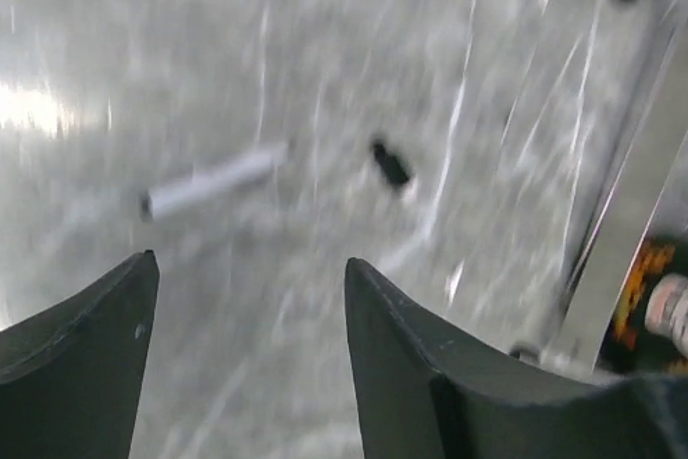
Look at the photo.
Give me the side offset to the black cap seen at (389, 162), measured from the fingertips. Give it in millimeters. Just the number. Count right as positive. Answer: +71
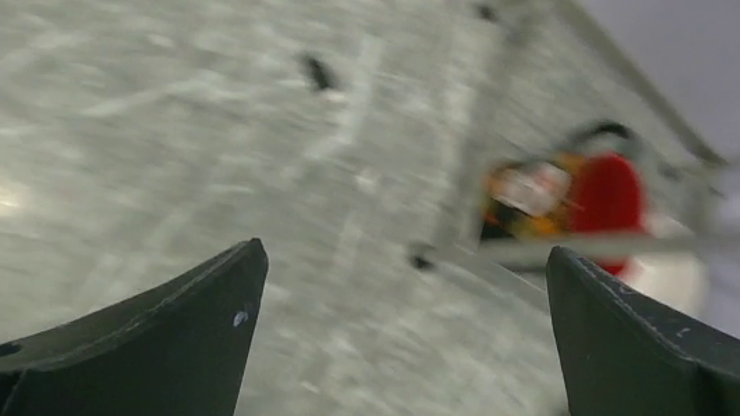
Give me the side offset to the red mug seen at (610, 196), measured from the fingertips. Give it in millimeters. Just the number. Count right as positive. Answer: +160
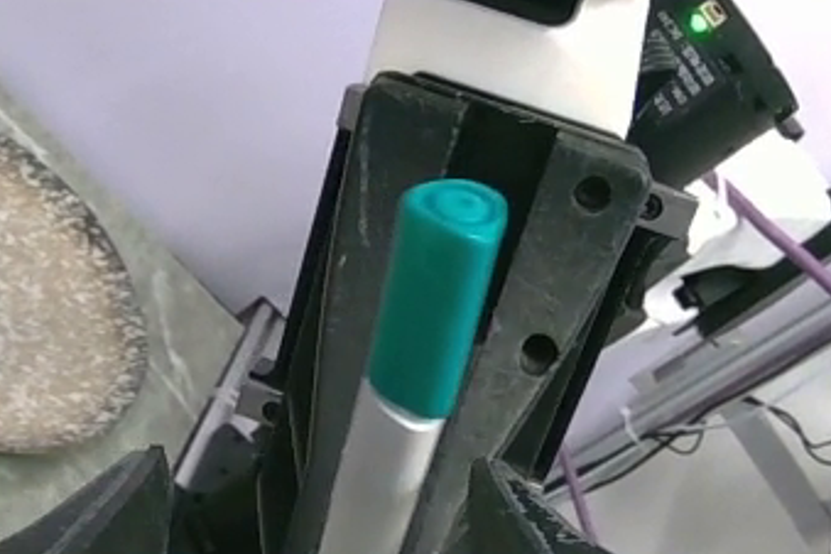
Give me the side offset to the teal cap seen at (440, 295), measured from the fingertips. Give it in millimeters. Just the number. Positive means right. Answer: +16
